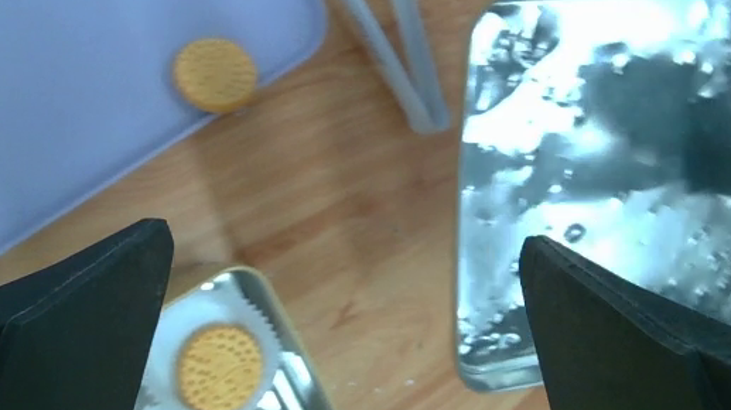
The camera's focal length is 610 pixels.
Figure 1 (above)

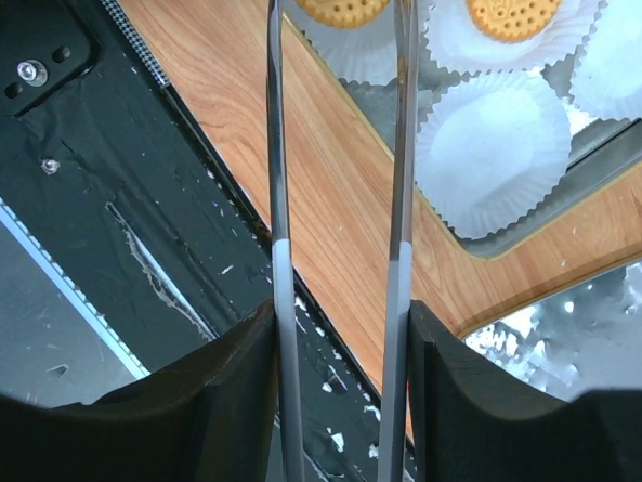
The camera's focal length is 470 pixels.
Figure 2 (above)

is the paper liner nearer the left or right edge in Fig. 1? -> left
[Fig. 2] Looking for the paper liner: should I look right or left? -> right
